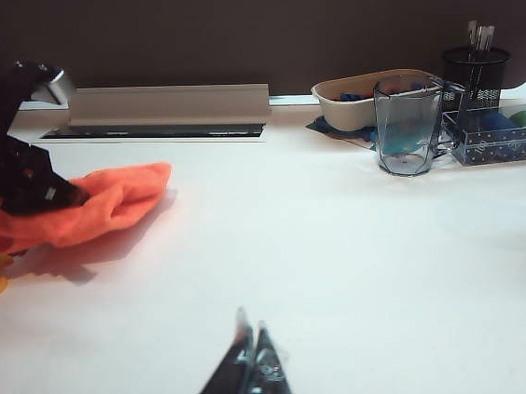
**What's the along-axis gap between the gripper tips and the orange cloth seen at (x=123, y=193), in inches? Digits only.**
10.9

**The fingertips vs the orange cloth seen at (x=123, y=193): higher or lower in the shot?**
Lower

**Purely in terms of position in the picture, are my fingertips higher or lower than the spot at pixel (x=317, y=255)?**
Lower

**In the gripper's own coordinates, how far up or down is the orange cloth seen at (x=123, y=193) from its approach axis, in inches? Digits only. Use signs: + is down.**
6.1

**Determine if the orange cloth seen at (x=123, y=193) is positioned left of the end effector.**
Yes

